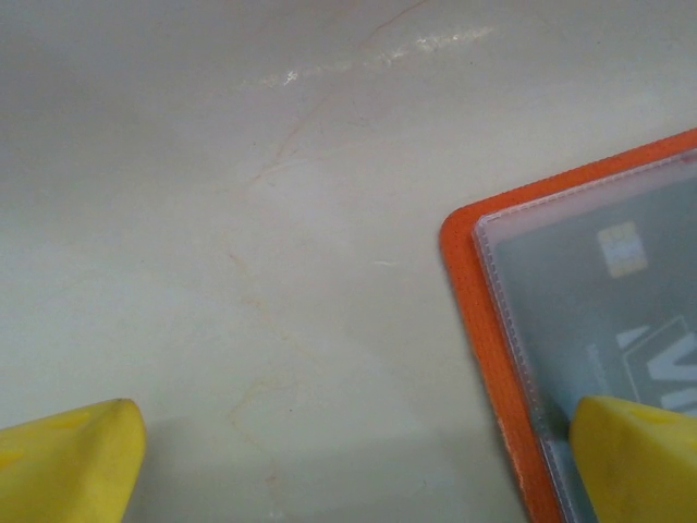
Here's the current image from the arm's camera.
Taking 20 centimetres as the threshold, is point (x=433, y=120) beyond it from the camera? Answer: No.
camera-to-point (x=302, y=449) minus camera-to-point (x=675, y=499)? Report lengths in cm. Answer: 4.1 centimetres.
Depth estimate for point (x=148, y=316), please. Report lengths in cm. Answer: 10.9 centimetres.
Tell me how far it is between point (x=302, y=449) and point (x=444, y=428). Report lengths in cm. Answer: 3.5 centimetres.
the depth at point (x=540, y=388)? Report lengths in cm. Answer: 10.0 centimetres.
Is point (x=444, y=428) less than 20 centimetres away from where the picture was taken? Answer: Yes.
